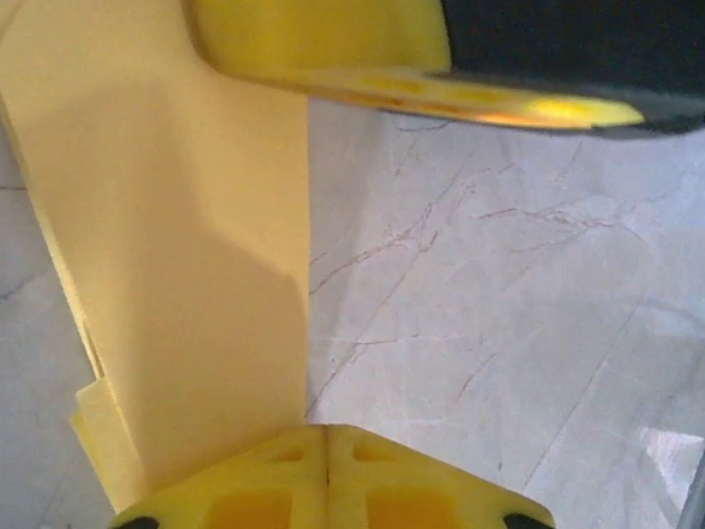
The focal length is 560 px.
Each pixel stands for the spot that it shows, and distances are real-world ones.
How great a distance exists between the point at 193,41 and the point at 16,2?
24mm

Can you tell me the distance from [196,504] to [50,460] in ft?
0.067

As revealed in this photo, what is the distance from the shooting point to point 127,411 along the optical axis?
0.247ft

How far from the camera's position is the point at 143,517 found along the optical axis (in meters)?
0.064

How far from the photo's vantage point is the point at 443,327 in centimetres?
12.6

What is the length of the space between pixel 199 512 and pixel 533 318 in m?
0.113

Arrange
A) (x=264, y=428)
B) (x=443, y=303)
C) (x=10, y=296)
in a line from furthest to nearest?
1. (x=443, y=303)
2. (x=264, y=428)
3. (x=10, y=296)

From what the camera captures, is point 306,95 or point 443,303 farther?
point 443,303

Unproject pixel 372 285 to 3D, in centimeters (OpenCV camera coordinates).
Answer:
(0.4, 0.4, 11.1)

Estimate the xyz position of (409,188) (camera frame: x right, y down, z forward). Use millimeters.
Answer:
(12, -16, 119)

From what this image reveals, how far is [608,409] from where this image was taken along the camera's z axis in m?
0.186

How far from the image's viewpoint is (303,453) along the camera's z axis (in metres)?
0.081

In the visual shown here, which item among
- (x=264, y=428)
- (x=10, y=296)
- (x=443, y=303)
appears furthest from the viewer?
(x=443, y=303)

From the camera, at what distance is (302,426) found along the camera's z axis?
91mm

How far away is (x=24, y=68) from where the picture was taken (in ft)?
0.216

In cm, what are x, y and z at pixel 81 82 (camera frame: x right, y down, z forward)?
(-3.6, -2.4, 7.0)

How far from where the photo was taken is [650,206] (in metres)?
0.219

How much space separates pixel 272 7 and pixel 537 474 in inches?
5.40

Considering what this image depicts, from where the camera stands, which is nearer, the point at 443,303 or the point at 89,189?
the point at 89,189

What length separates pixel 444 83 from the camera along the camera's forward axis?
67 millimetres

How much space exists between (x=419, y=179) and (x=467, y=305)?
0.033m

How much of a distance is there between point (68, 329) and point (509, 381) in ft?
0.358

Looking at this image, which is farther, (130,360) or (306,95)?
(306,95)
